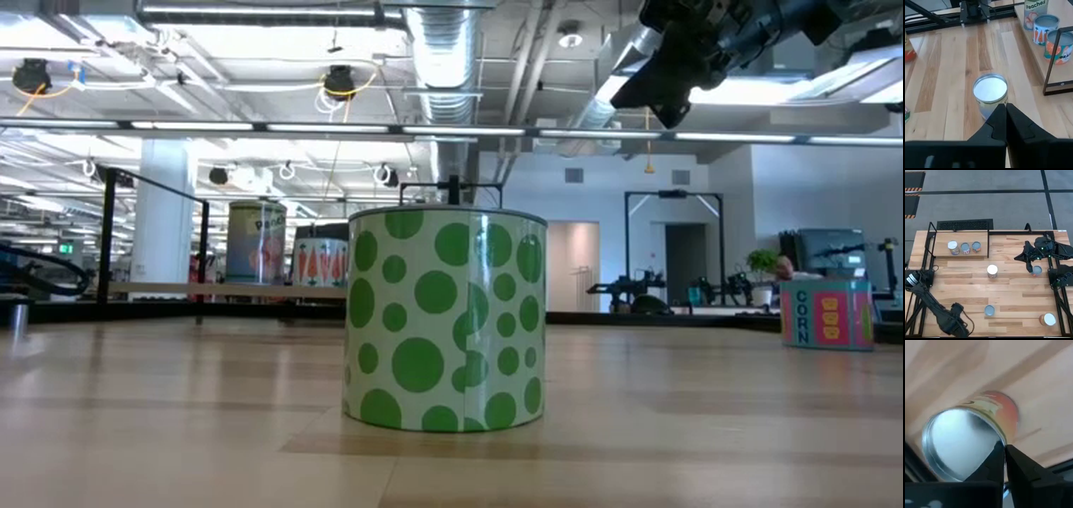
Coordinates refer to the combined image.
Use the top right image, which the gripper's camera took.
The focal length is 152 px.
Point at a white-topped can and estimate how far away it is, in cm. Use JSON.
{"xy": [990, 90], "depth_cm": 28.9}
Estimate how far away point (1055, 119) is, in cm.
33.1
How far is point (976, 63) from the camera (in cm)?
48.0
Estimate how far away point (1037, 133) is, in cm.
6.4
